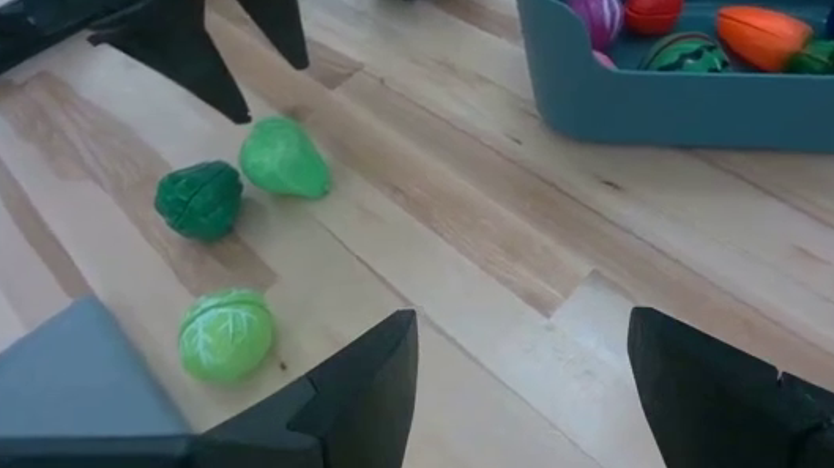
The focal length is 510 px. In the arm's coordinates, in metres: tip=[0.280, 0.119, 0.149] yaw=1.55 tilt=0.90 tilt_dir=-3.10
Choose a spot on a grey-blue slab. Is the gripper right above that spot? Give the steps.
Grey-blue slab: pixel (70, 386)
Spot straight below the gripper: (524, 452)
Offset right in the picture ≈ -0.253 m
Offset up in the picture ≈ 0.035 m
Picture right, in the arm's axes = (cos(yaw), sin(yaw)) = (cos(1.55), sin(1.55)) = (0.021, 1.000)
Picture up, in the arm's axes = (-sin(yaw), cos(yaw)) = (-1.000, 0.021)
Move = offset right * picture right + offset up * picture up = -0.253 * (0.021, 1.000) + 0.035 * (-1.000, 0.021) = (-0.040, -0.252) m
Goal = tip + move = (0.280, 0.119) + (-0.040, -0.252) = (0.240, -0.133) m
Distance to move = sqrt((-0.040)^2 + (-0.252)^2) = 0.255 m
Lined up (within 0.02 m)? 0.255 >= 0.02, so no
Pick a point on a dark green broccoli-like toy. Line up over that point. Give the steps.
Dark green broccoli-like toy: pixel (199, 191)
Spot straight below the gripper: (524, 452)
Offset right in the picture ≈ -0.198 m
Offset up in the picture ≈ 0.152 m
Picture right, in the arm's axes = (cos(yaw), sin(yaw)) = (cos(1.55), sin(1.55)) = (0.021, 1.000)
Picture up, in the arm's axes = (-sin(yaw), cos(yaw)) = (-1.000, 0.021)
Move = offset right * picture right + offset up * picture up = -0.198 * (0.021, 1.000) + 0.152 * (-1.000, 0.021) = (-0.156, -0.195) m
Goal = tip + move = (0.280, 0.119) + (-0.156, -0.195) = (0.124, -0.076) m
Distance to move = sqrt((-0.156)^2 + (-0.195)^2) = 0.250 m
Lined up already (within 0.02 m)? 0.250 >= 0.02, so no
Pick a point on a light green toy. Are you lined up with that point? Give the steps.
Light green toy: pixel (227, 328)
Spot straight below the gripper: (524, 452)
Offset right in the picture ≈ -0.152 m
Offset up in the picture ≈ 0.056 m
Picture right, in the arm's axes = (cos(yaw), sin(yaw)) = (cos(1.55), sin(1.55)) = (0.021, 1.000)
Picture up, in the arm's axes = (-sin(yaw), cos(yaw)) = (-1.000, 0.021)
Move = offset right * picture right + offset up * picture up = -0.152 * (0.021, 1.000) + 0.056 * (-1.000, 0.021) = (-0.059, -0.151) m
Goal = tip + move = (0.280, 0.119) + (-0.059, -0.151) = (0.221, -0.032) m
Distance to move = sqrt((-0.059)^2 + (-0.151)^2) = 0.162 m
Lined up (within 0.02 m)? 0.162 >= 0.02, so no
